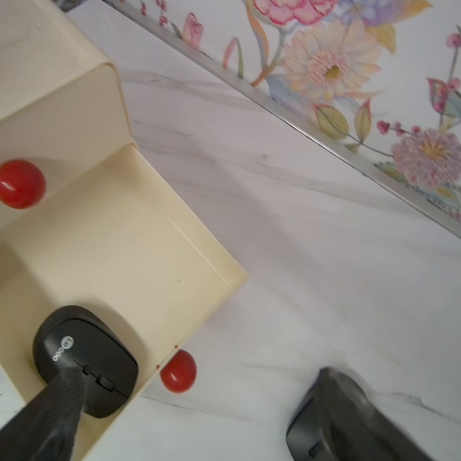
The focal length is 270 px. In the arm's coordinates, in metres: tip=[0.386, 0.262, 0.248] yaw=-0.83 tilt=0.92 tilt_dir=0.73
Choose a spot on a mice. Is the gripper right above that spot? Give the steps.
Mice: at (310, 454)
Going straight down, the gripper lands at: (195, 378)
Gap right in the image ≈ 0.115 m
Gap up in the image ≈ -0.061 m
Image right, in the arm's axes = (cos(yaw), sin(yaw)) = (cos(-0.83), sin(-0.83)) = (0.675, -0.738)
Image up, in the arm's axes = (-sin(yaw), cos(yaw)) = (0.738, 0.675)
Move = gap right × image right + gap up × image up = 0.115 × (0.675, -0.738) + (-0.061) × (0.738, 0.675) = (0.033, -0.126) m
New position = tip + move = (0.386, 0.262) + (0.033, -0.126) = (0.419, 0.136) m
Distance to move = √(0.033² + (-0.126)²) = 0.130 m
Lined up (within 0.02 m)? 0.130 ≥ 0.02, so no
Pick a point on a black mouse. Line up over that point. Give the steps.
Black mouse: at (72, 340)
Going straight down, the gripper lands at: (195, 378)
Gap right in the image ≈ -0.105 m
Gap up in the image ≈ 0.026 m
Image right, in the arm's axes = (cos(yaw), sin(yaw)) = (cos(-0.83), sin(-0.83)) = (0.675, -0.738)
Image up, in the arm's axes = (-sin(yaw), cos(yaw)) = (0.738, 0.675)
Move = gap right × image right + gap up × image up = -0.105 × (0.675, -0.738) + 0.026 × (0.738, 0.675) = (-0.052, 0.095) m
New position = tip + move = (0.386, 0.262) + (-0.052, 0.095) = (0.334, 0.357) m
Distance to move = √((-0.052)² + 0.095²) = 0.108 m
Lined up already (within 0.02 m)? 0.108 ≥ 0.02, so no
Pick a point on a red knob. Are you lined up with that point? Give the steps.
Red knob: at (18, 178)
Going straight down, the gripper lands at: (195, 378)
Gap right in the image ≈ -0.118 m
Gap up in the image ≈ 0.108 m
Image right, in the arm's axes = (cos(yaw), sin(yaw)) = (cos(-0.83), sin(-0.83)) = (0.675, -0.738)
Image up, in the arm's axes = (-sin(yaw), cos(yaw)) = (0.738, 0.675)
Move = gap right × image right + gap up × image up = -0.118 × (0.675, -0.738) + 0.108 × (0.738, 0.675) = (0.000, 0.160) m
New position = tip + move = (0.386, 0.262) + (0.000, 0.160) = (0.386, 0.422) m
Distance to move = √(0.000² + 0.160²) = 0.160 m
Lined up (within 0.02 m)? 0.160 ≥ 0.02, so no
